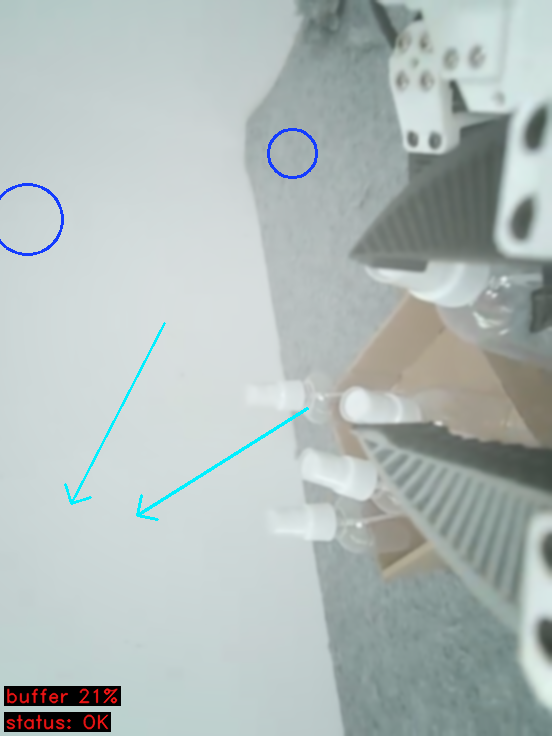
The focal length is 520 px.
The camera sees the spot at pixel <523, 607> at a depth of 7.4 cm.
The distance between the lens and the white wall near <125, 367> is 60.7 cm.
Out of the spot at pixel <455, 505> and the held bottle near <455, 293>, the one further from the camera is the held bottle near <455, 293>.
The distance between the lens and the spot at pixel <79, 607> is 46.6 cm.
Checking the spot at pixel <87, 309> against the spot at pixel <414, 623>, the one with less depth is the spot at pixel <414, 623>.
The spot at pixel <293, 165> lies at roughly 74.0 cm from the camera.
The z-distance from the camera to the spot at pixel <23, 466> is 50.4 cm.
